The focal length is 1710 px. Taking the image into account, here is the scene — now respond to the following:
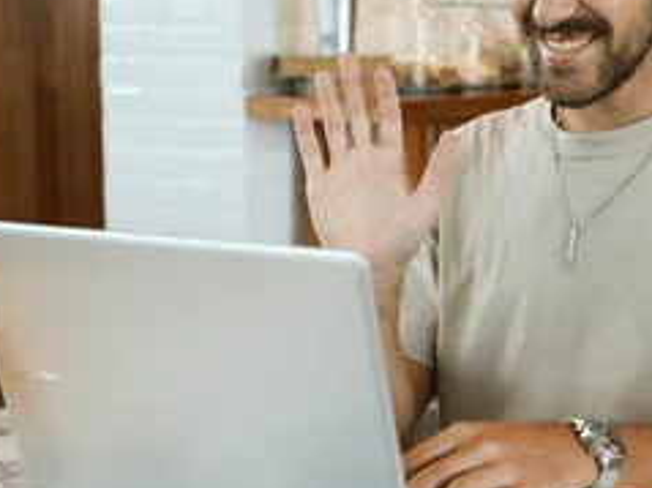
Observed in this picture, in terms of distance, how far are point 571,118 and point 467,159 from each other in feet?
0.42

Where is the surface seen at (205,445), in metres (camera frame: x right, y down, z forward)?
(-0.07, 0.13, 1.08)

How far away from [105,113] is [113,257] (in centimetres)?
315

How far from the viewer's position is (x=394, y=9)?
3821 mm

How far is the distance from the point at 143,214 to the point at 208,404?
3.07 metres

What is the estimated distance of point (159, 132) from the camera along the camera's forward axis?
13.2 ft

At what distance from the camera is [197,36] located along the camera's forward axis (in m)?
3.93

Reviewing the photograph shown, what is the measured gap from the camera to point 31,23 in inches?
174

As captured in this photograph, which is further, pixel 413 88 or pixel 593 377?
pixel 413 88

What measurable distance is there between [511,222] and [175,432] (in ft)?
2.56

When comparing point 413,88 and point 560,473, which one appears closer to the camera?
point 560,473

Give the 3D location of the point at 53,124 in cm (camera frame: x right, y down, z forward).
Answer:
(-69, -31, 445)

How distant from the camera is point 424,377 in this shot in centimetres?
187

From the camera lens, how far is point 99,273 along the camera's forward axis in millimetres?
1064

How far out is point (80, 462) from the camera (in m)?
1.16

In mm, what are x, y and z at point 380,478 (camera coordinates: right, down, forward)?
(32, 136, 994)

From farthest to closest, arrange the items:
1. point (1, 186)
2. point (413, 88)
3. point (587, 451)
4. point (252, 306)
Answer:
point (1, 186), point (413, 88), point (587, 451), point (252, 306)

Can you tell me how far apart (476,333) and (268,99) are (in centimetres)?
207

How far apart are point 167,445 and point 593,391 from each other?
0.70 m

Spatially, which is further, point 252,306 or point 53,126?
point 53,126

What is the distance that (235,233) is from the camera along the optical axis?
12.9ft

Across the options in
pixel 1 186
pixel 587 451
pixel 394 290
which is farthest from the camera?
pixel 1 186

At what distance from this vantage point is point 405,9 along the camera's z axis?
382cm
